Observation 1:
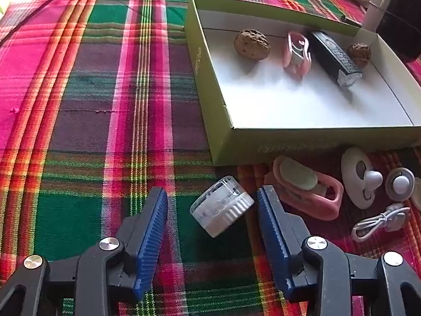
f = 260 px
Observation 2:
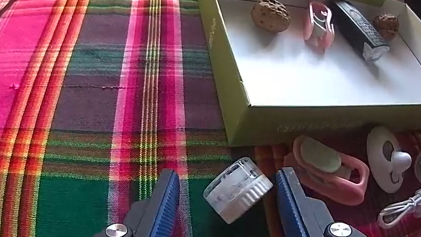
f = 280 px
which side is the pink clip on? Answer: right
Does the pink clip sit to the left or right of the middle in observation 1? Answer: right
